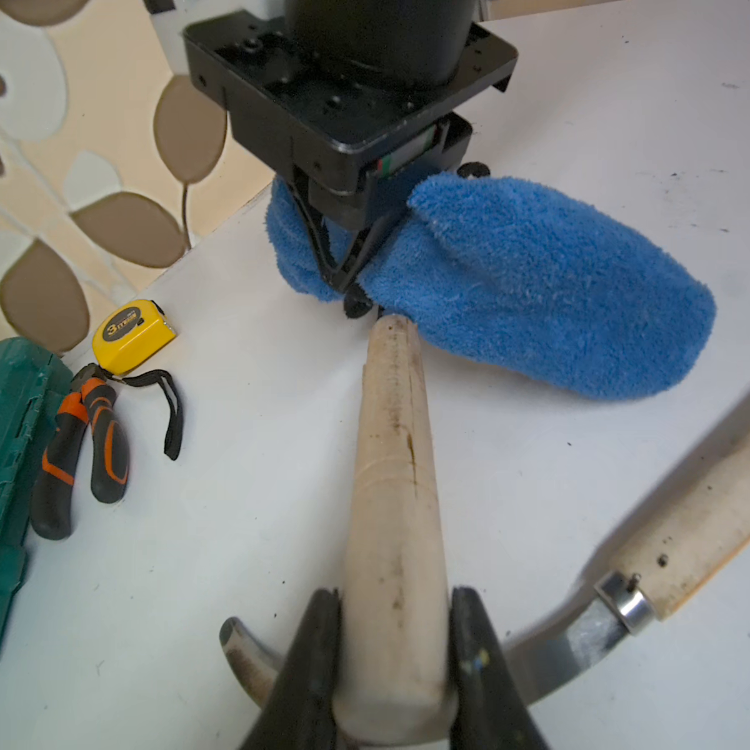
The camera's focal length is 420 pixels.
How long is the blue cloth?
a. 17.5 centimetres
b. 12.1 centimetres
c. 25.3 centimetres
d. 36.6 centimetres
b
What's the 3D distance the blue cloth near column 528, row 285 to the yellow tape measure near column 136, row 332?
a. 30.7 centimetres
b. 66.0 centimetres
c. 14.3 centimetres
a
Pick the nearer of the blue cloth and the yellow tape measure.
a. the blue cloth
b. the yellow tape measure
a
